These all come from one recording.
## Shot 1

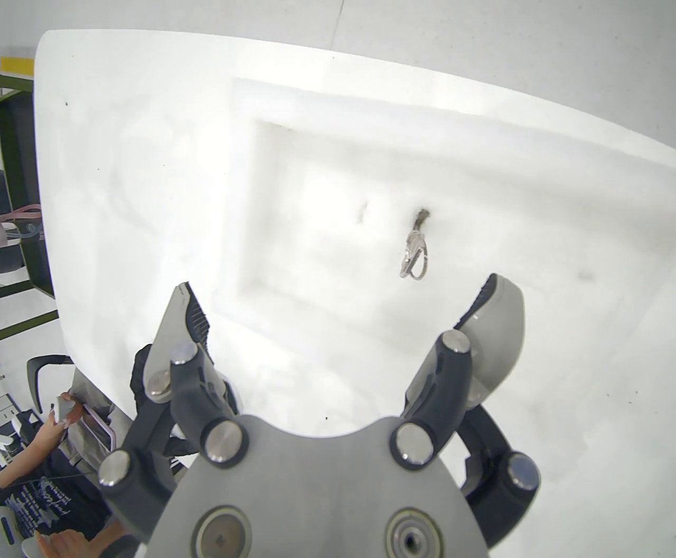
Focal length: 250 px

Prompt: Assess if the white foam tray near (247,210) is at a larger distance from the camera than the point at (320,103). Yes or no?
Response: yes

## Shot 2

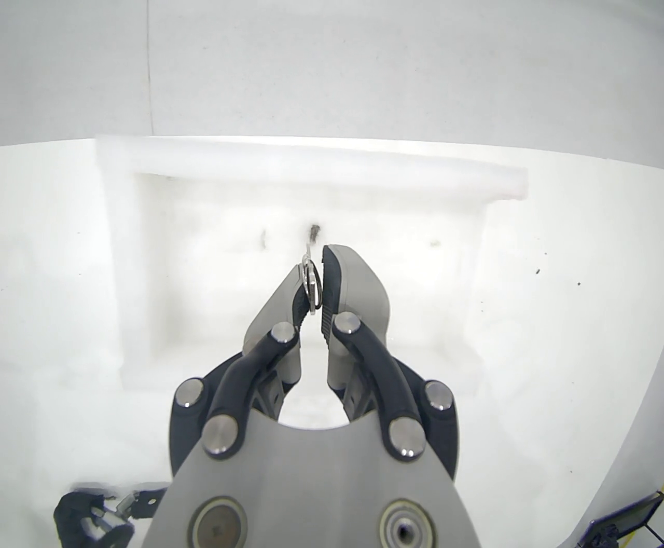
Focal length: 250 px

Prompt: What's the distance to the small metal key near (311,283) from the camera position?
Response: 109 millimetres

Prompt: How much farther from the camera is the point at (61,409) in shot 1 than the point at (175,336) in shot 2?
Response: 411 millimetres

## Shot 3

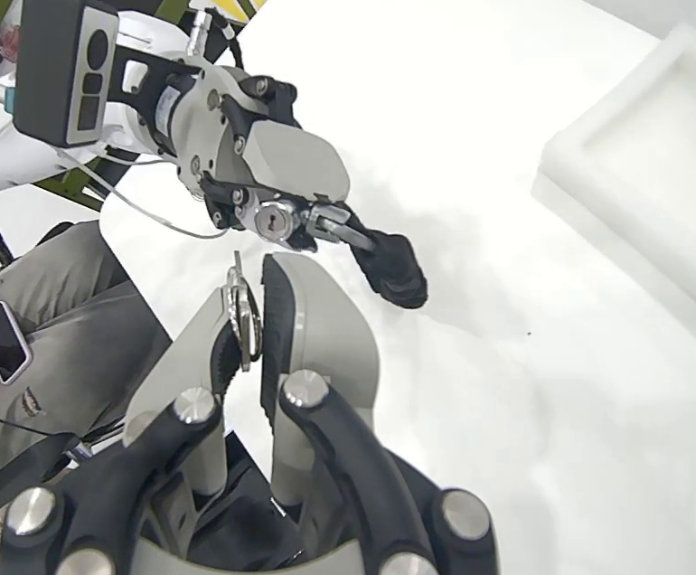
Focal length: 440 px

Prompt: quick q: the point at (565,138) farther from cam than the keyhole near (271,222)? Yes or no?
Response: yes

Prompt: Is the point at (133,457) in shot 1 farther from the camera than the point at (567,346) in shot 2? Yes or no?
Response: no

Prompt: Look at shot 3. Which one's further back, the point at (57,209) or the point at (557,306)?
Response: the point at (57,209)

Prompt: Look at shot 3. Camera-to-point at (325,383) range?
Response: 87 millimetres

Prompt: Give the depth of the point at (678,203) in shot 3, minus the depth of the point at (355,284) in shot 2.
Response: 320 millimetres

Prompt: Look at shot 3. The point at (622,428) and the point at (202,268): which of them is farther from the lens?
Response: the point at (202,268)

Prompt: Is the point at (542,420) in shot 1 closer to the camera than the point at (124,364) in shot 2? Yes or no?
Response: yes

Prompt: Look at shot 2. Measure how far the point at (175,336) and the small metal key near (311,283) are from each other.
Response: 136 millimetres

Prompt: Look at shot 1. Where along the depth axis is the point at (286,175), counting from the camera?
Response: 171 millimetres

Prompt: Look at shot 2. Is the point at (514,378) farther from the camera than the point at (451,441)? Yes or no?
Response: yes

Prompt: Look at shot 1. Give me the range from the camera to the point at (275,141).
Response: 156 millimetres

